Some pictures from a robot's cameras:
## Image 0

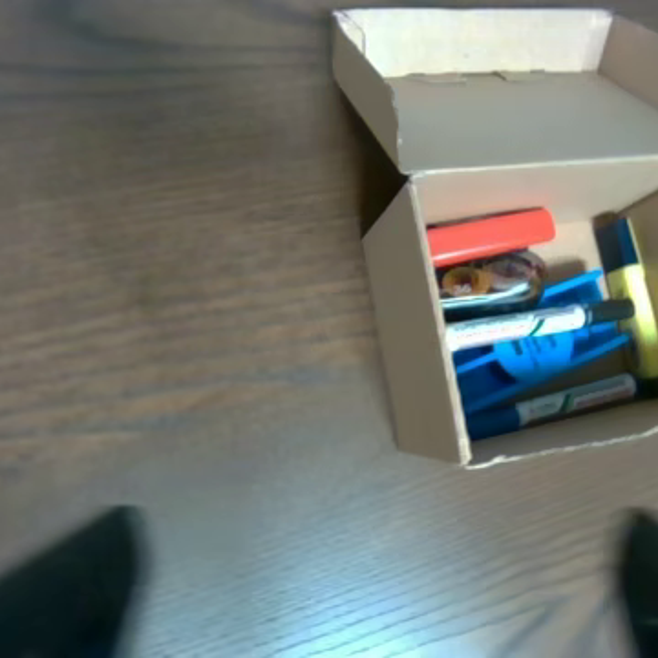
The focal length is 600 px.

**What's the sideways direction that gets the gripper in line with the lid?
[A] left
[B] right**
[B] right

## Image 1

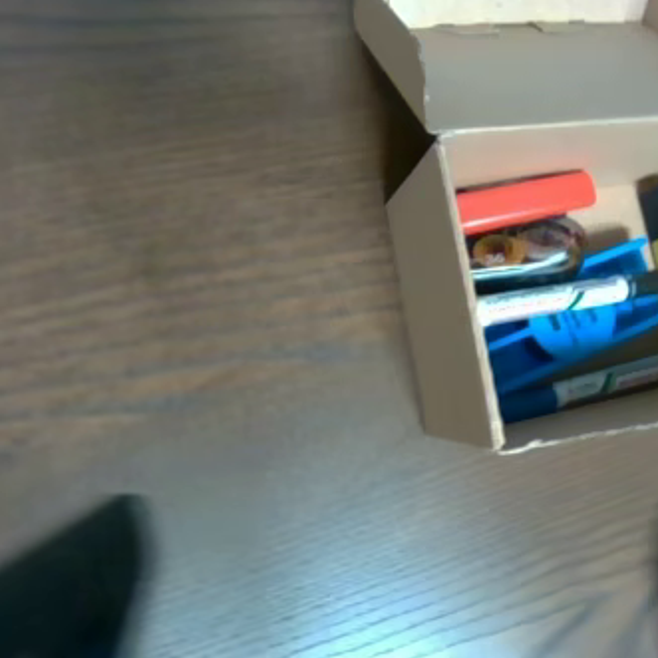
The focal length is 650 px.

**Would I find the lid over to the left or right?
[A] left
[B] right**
[B] right

